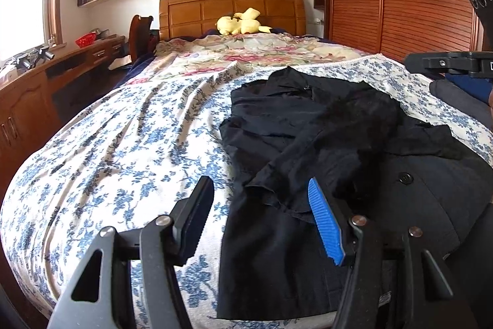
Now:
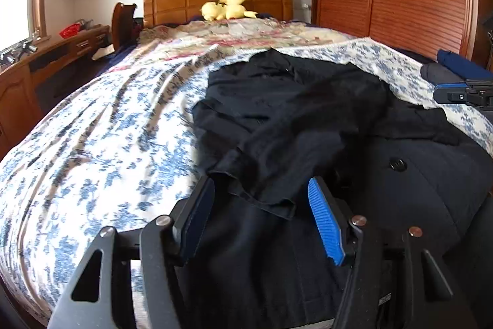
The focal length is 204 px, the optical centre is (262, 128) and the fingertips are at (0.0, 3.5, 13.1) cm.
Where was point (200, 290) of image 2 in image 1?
[244, 285]
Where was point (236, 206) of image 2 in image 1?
[271, 214]
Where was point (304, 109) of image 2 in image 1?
[324, 128]
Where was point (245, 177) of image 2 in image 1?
[279, 190]
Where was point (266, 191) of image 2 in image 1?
[297, 201]
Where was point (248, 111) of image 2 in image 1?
[273, 130]
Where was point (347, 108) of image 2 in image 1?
[362, 129]
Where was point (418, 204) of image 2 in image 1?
[422, 212]
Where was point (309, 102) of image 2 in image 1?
[328, 122]
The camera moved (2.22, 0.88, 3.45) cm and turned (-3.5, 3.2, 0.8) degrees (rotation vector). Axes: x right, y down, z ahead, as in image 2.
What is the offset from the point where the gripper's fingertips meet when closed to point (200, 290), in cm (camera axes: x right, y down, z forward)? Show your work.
Same point in image 1: (244, 285)
Lens distortion: too large to triangulate
Depth by eye ≈ 10.2 cm
Right of the camera ≈ -4.3 cm
Down from the camera ≈ 11.2 cm
Offset = (right, down, depth) − fingertips = (-4.3, 11.2, 10.2) − (0.0, 3.5, 13.1) = (-4.3, 7.7, -2.9) cm
Between the fingers? no
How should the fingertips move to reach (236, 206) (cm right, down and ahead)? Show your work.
Same point in image 1: (271, 214)
Lens distortion: small
With the camera's turn undone = (271, 214) rotated by (3.5, -3.2, -0.8) degrees = (261, 200)
Disparity in x = 261 − 236 = 25 px
Pixels from centre = 261 − 262 = -1 px
Depth = (focal length × move right − pixels from centre × move ahead) ÷ disparity = (204 × 2.22 − (-1) × 3.45) ÷ 25 = (452.88 − (-3.45)) ÷ 25 = 456.33 ÷ 25 = 18.3 cm
Right of the camera ≈ -2.5 cm
Down from the camera ≈ 7.4 cm
Offset = (right, down, depth) − fingertips = (-2.5, 7.4, 18.3) − (0.0, 3.5, 13.1) = (-2.5, 3.9, 5.2) cm
Between the fingers? no
